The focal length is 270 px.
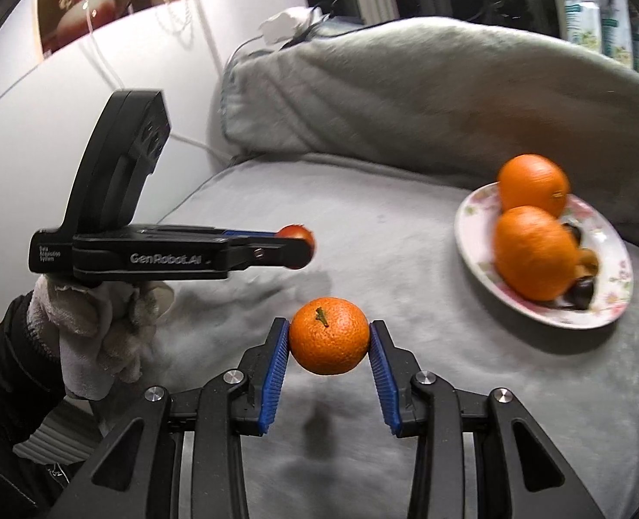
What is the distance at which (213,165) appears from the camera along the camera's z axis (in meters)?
0.480

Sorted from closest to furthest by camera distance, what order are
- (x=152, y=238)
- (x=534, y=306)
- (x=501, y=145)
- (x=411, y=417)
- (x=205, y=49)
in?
(x=411, y=417), (x=152, y=238), (x=534, y=306), (x=501, y=145), (x=205, y=49)

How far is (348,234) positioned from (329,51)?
0.752ft

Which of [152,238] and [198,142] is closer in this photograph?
[152,238]

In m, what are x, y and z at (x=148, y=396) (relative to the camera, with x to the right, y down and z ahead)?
(-0.053, 0.042, 0.062)

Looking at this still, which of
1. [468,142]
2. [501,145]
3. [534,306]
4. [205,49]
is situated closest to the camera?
[534,306]

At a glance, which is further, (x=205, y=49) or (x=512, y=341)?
(x=205, y=49)

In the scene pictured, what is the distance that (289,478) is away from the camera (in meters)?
0.114

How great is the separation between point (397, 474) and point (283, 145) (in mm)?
452

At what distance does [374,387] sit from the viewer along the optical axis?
0.149 m

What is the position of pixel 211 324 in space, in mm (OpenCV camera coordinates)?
(-94, 57, 216)

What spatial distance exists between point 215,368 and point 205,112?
0.457 meters

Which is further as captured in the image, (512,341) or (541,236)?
(512,341)

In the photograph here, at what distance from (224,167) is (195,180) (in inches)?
2.73

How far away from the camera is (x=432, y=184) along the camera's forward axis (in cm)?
29.7

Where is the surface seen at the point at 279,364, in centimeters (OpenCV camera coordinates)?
(-1.5, 4.0, 9.5)

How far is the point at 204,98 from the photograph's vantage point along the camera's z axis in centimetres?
40.6

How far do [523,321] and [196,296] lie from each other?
28.8cm

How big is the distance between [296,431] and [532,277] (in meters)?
0.174

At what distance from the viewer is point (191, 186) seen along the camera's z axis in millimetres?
459

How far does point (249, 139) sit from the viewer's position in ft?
1.393

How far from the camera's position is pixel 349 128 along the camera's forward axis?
32.2 centimetres

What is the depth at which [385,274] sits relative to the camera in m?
0.215
